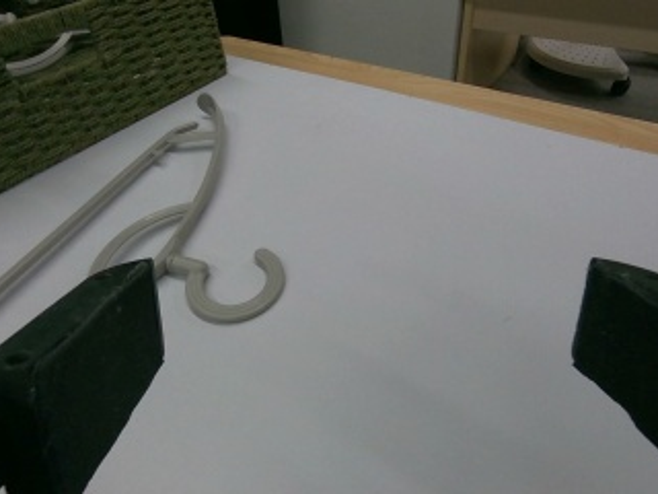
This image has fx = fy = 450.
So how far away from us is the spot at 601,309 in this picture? It's roughly 8.4 centimetres from the lens.
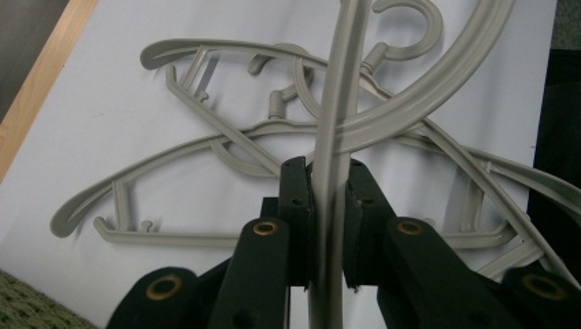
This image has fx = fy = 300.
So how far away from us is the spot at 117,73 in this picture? It's roughly 33.9 centimetres from the lens.
